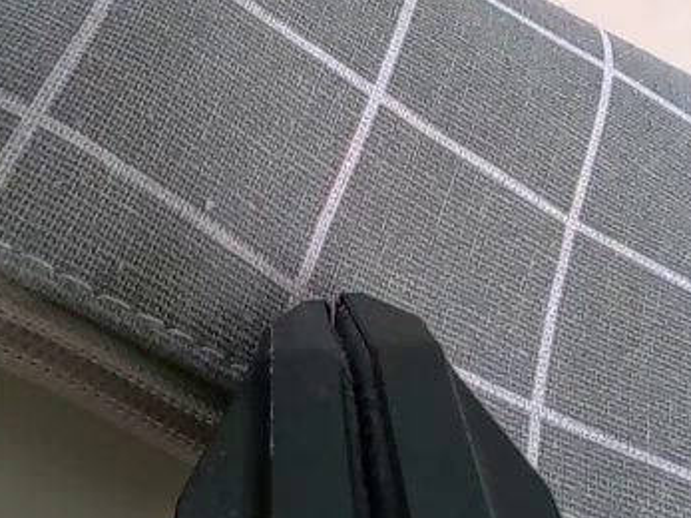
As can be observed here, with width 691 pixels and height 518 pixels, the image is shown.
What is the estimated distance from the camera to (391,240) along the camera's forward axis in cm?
11.0

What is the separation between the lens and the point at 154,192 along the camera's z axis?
3.70 inches

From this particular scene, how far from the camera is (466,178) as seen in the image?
0.404ft

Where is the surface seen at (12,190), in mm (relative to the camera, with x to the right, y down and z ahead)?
(-37, -8, 86)

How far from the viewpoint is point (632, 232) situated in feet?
0.44

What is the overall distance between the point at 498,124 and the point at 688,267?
0.04 meters

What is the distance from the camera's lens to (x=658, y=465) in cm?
10.5

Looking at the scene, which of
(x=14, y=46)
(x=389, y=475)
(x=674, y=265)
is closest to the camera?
(x=389, y=475)

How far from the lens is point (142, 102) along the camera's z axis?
101 millimetres

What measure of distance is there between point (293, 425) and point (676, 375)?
0.240 feet

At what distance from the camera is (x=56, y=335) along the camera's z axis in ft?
0.28

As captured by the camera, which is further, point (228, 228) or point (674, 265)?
point (674, 265)

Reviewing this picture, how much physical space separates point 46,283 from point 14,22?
3.8 cm

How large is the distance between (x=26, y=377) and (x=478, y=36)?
9.5 cm

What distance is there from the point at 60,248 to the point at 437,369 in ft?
0.14

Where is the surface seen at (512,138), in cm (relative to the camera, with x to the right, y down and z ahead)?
(2.7, -2.0, 13.2)

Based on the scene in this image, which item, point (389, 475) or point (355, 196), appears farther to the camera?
point (355, 196)

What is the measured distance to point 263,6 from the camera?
119mm

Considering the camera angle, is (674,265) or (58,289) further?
(674,265)

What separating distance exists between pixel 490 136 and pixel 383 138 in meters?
0.02

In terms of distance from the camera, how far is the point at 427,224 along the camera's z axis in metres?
0.12

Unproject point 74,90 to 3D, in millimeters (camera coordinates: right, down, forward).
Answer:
(-34, -21, 97)

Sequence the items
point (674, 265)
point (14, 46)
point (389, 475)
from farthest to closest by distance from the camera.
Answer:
point (674, 265), point (14, 46), point (389, 475)
